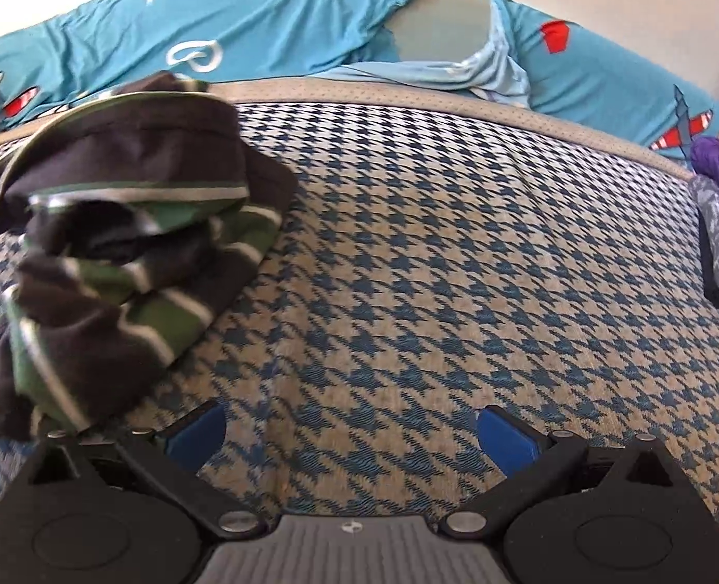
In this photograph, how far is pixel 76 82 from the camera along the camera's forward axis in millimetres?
358

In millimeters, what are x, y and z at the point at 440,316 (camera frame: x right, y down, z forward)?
(47, 14, 221)

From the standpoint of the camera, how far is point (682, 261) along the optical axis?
307 millimetres

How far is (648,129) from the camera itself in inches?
18.64

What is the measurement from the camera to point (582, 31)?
1.357 feet

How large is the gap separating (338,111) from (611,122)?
42.1cm

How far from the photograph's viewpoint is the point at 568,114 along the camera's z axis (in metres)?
0.461

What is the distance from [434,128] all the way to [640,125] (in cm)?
39.6

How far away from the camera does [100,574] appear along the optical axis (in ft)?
0.112

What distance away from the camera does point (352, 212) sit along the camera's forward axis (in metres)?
0.280

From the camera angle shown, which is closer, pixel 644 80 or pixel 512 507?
pixel 512 507

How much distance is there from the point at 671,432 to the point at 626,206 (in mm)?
286

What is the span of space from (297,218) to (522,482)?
232mm

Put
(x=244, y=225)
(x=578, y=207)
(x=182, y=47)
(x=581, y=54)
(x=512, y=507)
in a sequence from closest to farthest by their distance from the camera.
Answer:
1. (x=512, y=507)
2. (x=244, y=225)
3. (x=578, y=207)
4. (x=182, y=47)
5. (x=581, y=54)

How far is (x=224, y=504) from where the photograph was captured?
59mm

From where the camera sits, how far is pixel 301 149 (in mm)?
339

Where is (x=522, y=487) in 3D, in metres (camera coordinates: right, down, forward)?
(0.033, 0.038, 0.065)

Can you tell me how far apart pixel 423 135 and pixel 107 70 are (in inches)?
16.23

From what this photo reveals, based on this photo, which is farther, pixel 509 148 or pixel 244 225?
pixel 509 148

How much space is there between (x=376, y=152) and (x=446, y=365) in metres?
0.229

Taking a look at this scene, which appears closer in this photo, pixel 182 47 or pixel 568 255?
pixel 568 255

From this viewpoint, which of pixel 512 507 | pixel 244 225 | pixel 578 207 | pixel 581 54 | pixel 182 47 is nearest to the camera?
pixel 512 507

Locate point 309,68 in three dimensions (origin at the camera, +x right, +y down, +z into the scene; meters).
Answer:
(-0.058, -0.272, 0.412)
